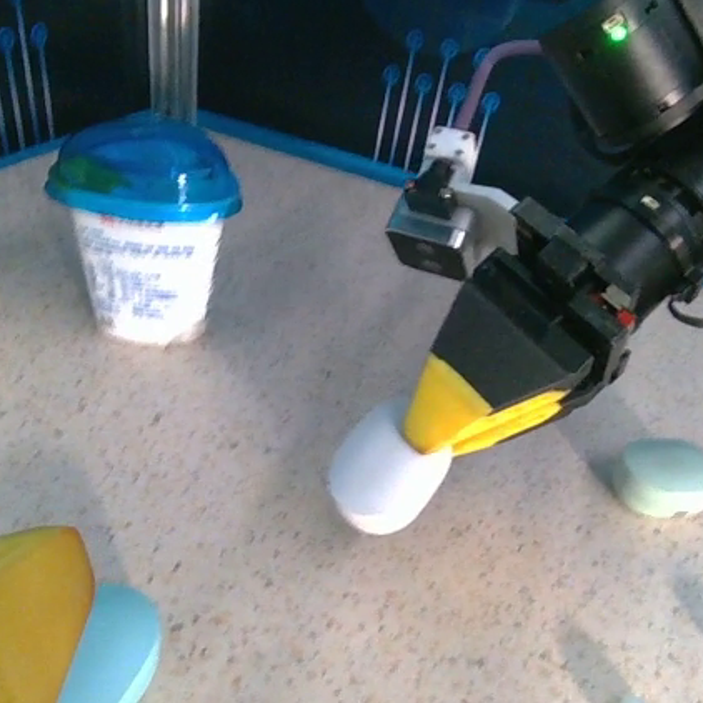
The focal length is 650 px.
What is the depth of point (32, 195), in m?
0.512
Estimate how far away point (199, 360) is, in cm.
38.5
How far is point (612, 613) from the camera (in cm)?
29.3
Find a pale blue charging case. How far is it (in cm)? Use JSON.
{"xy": [114, 665], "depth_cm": 21.1}
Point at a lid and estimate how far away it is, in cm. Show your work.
Position in the image: (144, 167)
Opposite edges: (52, 168), (229, 168)
Size in pixels = 229 − 52 = 177 px
Physical size ≈ 8.8 cm
Depth = focal length × physical size / size in pixels = 650 × 8.8 / 177 = 32.3 cm
